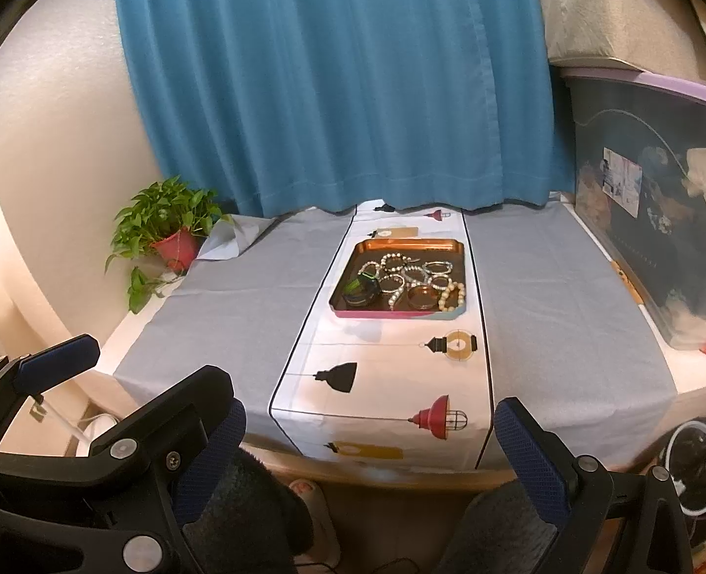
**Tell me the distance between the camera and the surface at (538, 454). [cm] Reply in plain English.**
Estimated at 7.0 cm.

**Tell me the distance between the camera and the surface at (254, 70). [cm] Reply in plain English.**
Estimated at 68.3 cm.

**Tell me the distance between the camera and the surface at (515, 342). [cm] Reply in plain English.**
Estimated at 42.5 cm.

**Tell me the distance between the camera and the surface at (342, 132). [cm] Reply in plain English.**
Estimated at 79.8 cm.

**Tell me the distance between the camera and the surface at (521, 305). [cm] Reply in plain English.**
Estimated at 48.3 cm.

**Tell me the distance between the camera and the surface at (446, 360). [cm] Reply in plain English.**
Estimated at 43.3 cm.

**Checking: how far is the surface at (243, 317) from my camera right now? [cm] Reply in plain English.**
It's 62.8 cm away.

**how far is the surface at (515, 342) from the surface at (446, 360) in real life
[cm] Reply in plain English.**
The distance is about 12.0 cm.

